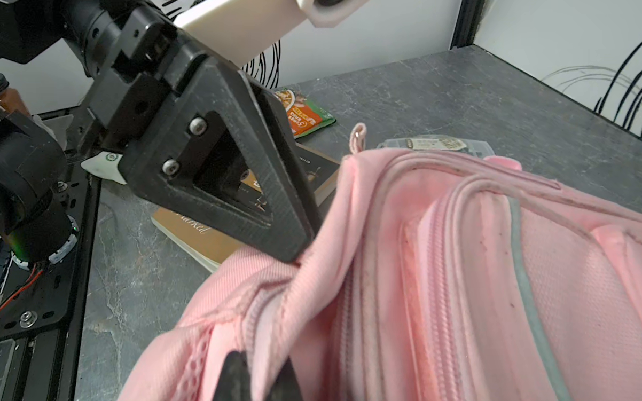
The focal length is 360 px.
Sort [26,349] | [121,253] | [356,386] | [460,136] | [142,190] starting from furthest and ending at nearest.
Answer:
1. [460,136]
2. [121,253]
3. [26,349]
4. [142,190]
5. [356,386]

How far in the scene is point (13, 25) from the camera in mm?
155

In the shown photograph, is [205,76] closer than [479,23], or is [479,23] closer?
[205,76]

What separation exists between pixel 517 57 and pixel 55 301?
81.6cm

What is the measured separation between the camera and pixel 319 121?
53.7 cm

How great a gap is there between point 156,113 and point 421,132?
0.46 m

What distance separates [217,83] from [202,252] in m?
0.26

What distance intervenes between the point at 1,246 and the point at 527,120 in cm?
71.2

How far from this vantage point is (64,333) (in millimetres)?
321

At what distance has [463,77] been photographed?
658mm

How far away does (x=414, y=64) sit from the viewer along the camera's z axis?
2.265 ft

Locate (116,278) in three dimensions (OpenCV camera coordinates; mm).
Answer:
(-219, 79, 361)

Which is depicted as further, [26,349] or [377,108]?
[377,108]

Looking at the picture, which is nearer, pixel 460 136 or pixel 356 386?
pixel 356 386

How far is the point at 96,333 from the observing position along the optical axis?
32.2 centimetres

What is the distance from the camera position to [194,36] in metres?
0.14

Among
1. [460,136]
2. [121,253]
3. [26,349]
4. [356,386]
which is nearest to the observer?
[356,386]

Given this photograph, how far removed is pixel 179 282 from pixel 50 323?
4.92 inches

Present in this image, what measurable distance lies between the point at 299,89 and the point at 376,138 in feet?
0.58

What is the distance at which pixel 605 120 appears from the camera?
2.042 ft

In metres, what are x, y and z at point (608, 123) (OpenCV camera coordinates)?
(0.391, -0.105, 0.576)

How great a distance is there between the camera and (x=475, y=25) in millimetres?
777

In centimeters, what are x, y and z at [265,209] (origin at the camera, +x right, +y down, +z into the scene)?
(-2.4, 0.4, 15.2)
